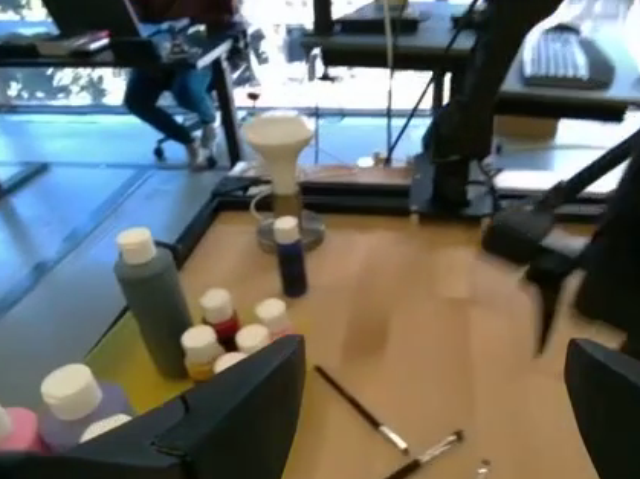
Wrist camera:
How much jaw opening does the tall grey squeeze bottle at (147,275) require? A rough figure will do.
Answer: Somewhere near 5 cm.
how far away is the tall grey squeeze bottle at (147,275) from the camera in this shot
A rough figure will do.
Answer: Maybe 43 cm.
